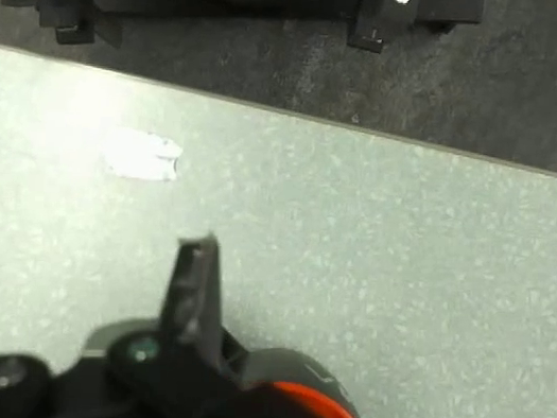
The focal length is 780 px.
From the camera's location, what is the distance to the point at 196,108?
403 mm

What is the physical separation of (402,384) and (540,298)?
0.084m

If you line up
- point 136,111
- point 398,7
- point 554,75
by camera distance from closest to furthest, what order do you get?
point 398,7 → point 136,111 → point 554,75

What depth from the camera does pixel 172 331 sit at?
0.406 ft

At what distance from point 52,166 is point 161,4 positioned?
2.342 ft

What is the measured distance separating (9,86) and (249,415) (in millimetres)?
351

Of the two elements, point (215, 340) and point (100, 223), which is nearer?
point (215, 340)

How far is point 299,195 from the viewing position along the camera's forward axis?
0.405 m

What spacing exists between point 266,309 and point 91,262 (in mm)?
95

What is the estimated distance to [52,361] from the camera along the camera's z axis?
1.364ft

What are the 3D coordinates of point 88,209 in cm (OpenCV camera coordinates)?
(-10.0, 0.0, 40.9)

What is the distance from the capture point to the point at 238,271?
1.343 ft

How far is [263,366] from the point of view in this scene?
0.364m

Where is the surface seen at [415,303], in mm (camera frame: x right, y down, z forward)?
(71, 49, 409)

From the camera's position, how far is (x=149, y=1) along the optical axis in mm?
1070

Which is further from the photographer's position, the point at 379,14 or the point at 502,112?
the point at 502,112

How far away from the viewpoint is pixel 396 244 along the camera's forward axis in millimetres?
406

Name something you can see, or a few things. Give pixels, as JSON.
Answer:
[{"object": "mug", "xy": [321, 403]}]
